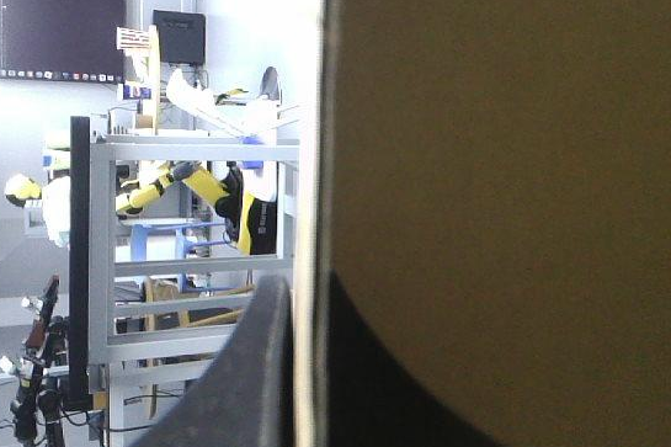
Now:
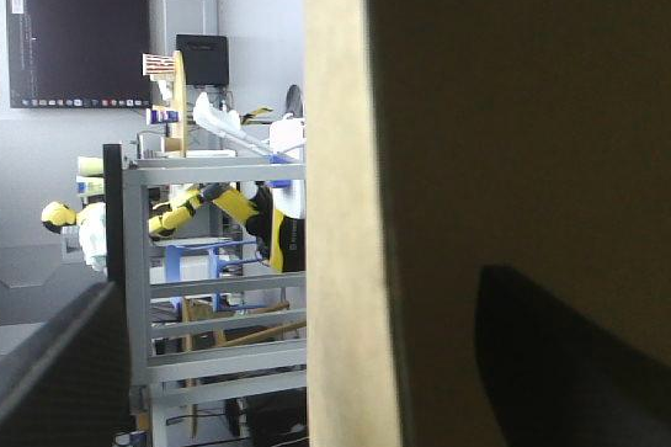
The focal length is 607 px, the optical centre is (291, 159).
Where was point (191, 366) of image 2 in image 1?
[152, 346]
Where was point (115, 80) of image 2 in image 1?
[87, 54]
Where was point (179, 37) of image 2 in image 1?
[155, 13]
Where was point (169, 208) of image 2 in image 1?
[137, 186]
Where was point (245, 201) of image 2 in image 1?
[216, 182]
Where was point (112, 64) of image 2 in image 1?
[85, 37]
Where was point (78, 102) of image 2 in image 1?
[48, 75]
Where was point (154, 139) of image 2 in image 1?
[125, 116]
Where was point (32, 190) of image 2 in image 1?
out of view
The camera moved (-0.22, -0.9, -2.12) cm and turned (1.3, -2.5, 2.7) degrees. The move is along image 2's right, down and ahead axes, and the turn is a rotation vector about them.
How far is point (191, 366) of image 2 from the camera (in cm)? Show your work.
Match in image 1: (152, 346)
Lens distortion: small
Without the rotation = (152, 346) rotated by (-1.3, 2.5, -2.7) degrees = (188, 365)
Disparity in x = 188 - 191 = -3 px, too small to triangulate
Depth: about 180.3 cm
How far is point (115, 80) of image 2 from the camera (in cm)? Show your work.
Match in image 1: (87, 54)
Lens distortion: small
Without the rotation = (87, 54) rotated by (-1.3, 2.5, -2.7) degrees = (112, 78)
Disparity in x = 112 - 115 = -3 px, too small to triangulate
Depth: about 524.1 cm
